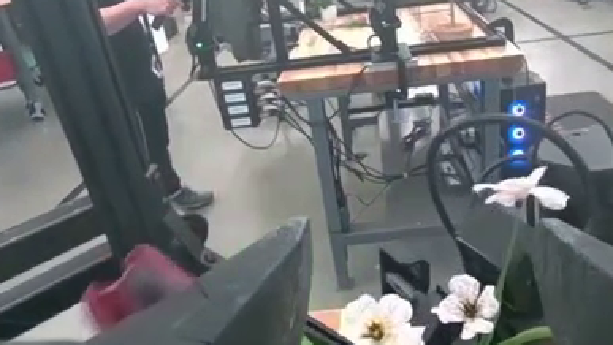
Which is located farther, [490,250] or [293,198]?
[293,198]

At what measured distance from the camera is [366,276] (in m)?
1.921

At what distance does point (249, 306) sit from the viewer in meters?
0.072

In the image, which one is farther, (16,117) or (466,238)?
(16,117)

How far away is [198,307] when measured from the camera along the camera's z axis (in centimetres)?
7.2

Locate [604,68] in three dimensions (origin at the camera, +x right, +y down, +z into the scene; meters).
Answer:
(2.192, -0.767, 3.503)

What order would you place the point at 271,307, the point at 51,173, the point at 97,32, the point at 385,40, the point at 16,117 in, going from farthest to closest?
1. the point at 16,117
2. the point at 51,173
3. the point at 385,40
4. the point at 97,32
5. the point at 271,307

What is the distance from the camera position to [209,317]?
0.226 ft

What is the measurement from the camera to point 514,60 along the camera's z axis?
4.934 ft

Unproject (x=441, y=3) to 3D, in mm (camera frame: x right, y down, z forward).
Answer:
(568, -712, 2096)

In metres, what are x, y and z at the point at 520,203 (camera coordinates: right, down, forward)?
(0.127, 0.018, 0.290)

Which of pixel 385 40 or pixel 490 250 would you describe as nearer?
pixel 490 250

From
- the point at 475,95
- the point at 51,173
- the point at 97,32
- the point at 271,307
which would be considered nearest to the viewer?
the point at 271,307

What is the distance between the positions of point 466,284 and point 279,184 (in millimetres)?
2430

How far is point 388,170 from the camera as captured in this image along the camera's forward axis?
7.543 ft

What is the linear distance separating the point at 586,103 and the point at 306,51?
2.145 meters

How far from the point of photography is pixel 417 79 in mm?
1536

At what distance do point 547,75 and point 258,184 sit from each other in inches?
88.95

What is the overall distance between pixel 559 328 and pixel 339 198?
1707mm

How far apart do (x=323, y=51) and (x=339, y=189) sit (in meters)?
0.474

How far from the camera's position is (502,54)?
1.523 m

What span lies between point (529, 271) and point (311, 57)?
4.939 ft

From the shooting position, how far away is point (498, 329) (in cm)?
29.2
